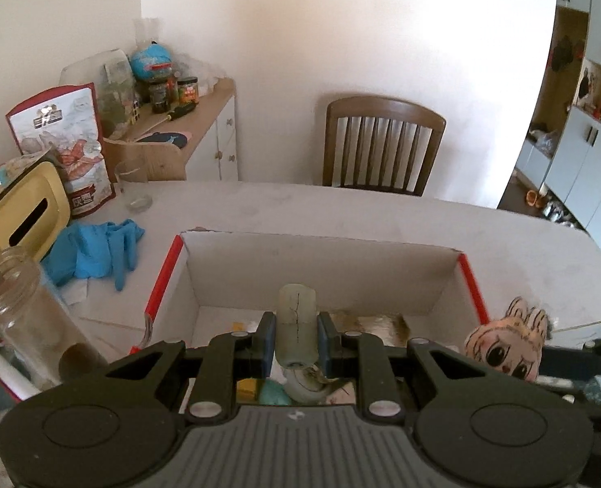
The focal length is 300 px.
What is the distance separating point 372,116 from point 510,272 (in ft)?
2.512

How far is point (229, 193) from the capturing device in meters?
0.509

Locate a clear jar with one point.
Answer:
(17,317)

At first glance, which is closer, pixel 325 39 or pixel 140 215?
pixel 140 215

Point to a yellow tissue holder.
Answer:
[23, 215]

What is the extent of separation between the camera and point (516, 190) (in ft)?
7.424

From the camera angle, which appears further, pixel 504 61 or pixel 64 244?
pixel 504 61

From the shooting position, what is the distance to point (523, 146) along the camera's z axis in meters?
2.279

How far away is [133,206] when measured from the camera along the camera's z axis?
451 millimetres

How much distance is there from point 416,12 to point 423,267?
3.308 ft

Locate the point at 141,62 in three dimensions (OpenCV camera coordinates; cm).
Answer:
(-50.5, -58.3, 75.2)

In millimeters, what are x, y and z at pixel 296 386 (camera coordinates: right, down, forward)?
(-3, 123, 244)

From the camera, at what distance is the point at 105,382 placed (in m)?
0.061

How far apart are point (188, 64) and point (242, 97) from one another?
0.244 meters

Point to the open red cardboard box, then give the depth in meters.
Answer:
[319,262], 0.290 meters

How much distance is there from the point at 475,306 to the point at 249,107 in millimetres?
1037

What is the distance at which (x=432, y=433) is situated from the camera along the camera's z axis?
0.159 ft

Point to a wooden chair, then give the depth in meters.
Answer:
(382, 146), 1.086 meters

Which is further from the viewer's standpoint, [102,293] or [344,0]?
[344,0]

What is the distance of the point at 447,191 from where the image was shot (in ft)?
4.242

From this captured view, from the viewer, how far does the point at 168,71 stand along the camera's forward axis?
0.782m
